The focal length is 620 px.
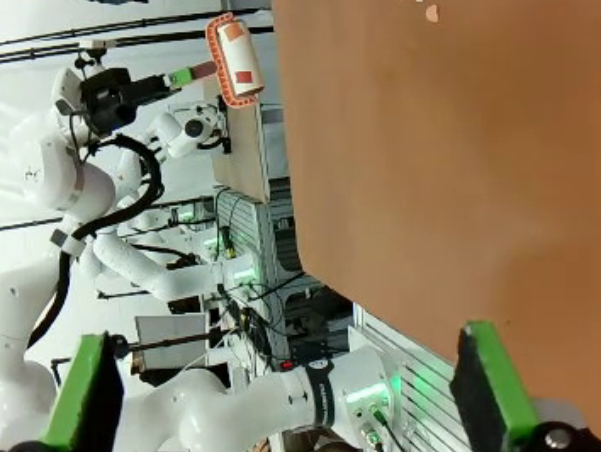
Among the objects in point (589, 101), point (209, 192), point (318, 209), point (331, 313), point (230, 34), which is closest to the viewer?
point (589, 101)

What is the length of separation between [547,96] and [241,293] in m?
2.03

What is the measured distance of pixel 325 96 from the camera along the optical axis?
3.330 ft

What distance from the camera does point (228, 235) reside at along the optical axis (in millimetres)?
2779

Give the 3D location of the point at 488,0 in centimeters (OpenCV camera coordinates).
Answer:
(17.8, -21.0, 53.3)

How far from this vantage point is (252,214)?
2302 millimetres

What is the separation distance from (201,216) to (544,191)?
2.76 m

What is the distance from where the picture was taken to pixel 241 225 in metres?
2.50

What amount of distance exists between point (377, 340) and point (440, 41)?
0.64 meters

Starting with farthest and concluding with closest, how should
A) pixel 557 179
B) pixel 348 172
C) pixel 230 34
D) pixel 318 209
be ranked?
pixel 318 209, pixel 348 172, pixel 230 34, pixel 557 179

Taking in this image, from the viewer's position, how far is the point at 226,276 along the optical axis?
2442 millimetres

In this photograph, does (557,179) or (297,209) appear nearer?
(557,179)

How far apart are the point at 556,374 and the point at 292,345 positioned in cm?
180.8

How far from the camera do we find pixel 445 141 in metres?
0.66

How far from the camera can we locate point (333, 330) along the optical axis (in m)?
2.38

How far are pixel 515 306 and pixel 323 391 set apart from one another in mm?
619

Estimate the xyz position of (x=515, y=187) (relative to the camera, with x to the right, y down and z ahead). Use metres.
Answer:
(0.201, -0.034, 0.552)

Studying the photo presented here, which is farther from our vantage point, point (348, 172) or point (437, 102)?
point (348, 172)

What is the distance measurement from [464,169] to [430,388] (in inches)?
18.04

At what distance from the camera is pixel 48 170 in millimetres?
890

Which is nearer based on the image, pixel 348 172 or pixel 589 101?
pixel 589 101

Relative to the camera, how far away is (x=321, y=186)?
1.10 meters

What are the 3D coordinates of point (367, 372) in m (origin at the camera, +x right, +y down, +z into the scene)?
(0.122, 0.268, 1.093)
